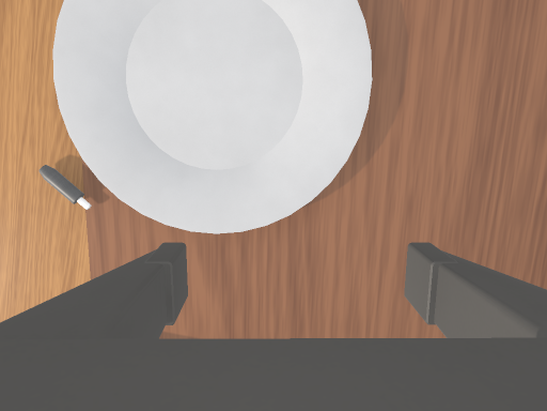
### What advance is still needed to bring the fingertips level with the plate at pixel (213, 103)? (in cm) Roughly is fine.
19

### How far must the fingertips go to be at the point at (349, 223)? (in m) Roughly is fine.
0.20

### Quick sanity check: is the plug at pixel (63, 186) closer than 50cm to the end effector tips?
Yes

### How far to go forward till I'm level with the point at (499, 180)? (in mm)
184

